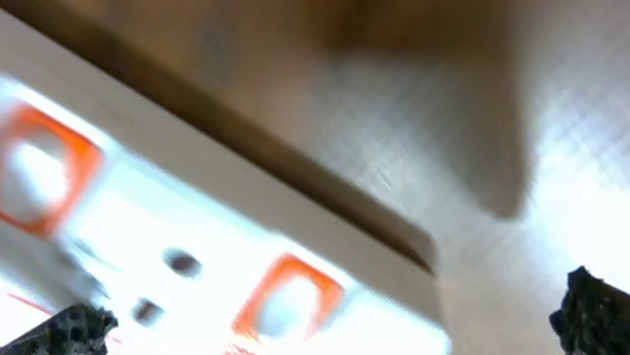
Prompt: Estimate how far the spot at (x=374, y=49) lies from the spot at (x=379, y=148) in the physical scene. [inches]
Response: They're about 0.9 inches apart.

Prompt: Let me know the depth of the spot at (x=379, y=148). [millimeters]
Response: Looks like 99 millimeters.

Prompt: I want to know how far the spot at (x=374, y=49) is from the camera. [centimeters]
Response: The depth is 8.7 centimeters.

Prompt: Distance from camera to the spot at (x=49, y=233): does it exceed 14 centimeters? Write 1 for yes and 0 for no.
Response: 0

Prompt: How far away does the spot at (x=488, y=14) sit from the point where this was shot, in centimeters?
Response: 8.2 centimeters.

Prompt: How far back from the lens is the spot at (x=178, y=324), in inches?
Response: Around 3.8 inches.

